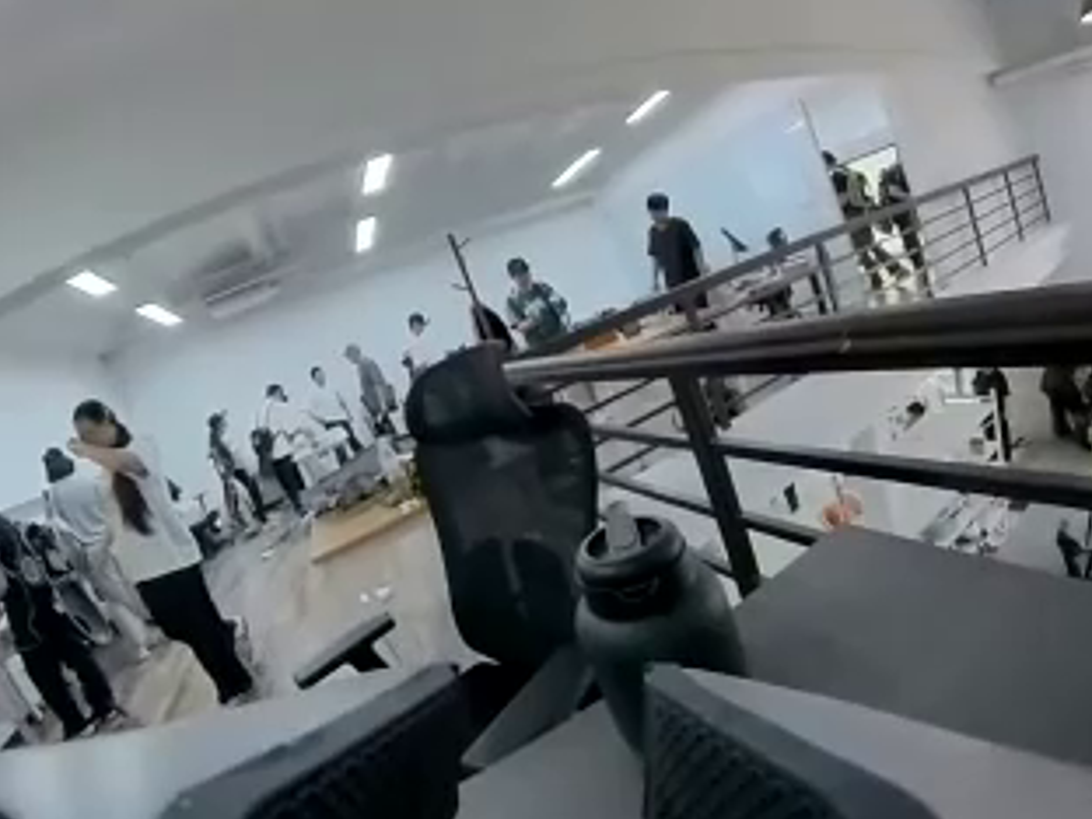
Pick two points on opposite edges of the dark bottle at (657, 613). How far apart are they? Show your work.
Real size ≈ 12.2 cm
Edges: (582, 648), (719, 586)
Apparent size = √((719 − 582)² + (648 − 586)²) = 150 px
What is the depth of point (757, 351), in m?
0.787
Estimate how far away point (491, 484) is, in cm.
103.7
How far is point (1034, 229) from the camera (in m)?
3.587
